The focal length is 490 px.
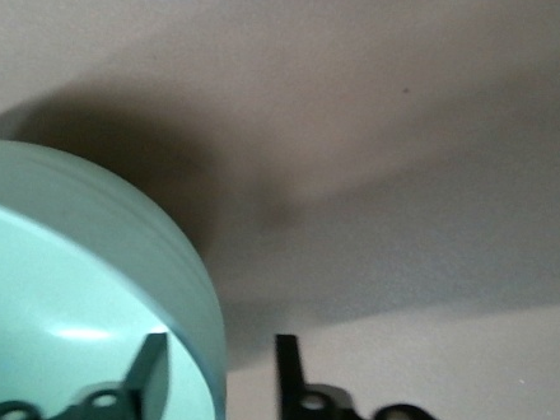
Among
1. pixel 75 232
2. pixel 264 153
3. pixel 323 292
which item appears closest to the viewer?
pixel 75 232

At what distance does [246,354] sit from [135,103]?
113 mm

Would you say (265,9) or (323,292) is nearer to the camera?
(265,9)

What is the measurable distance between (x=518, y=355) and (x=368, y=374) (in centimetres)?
5.5

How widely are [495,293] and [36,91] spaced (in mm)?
161

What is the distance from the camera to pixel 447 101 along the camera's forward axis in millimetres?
131

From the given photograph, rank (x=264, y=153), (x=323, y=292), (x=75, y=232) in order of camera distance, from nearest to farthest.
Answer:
(x=75, y=232)
(x=264, y=153)
(x=323, y=292)

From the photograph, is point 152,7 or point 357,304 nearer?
point 152,7

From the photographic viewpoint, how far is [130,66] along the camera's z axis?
13.7cm

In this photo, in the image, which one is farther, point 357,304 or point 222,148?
point 357,304

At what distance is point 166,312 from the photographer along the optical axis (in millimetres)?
114

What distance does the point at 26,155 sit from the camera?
121 millimetres

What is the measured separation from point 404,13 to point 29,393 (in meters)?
0.185

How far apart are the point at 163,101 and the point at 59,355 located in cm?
11.5

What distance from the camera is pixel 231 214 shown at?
0.535 ft

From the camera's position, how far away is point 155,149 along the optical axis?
5.98 inches

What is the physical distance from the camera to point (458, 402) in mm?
204

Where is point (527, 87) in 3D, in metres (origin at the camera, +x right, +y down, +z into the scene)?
(0.063, -0.031, 0.126)

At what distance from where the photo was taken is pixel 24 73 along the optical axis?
5.63 inches

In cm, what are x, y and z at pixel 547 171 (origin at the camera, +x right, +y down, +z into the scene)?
(7.4, -1.1, 13.9)

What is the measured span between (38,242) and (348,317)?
0.117 metres

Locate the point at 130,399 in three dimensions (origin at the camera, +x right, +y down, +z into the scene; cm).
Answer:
(-3.7, 4.6, 12.0)

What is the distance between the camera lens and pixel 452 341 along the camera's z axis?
0.603 feet
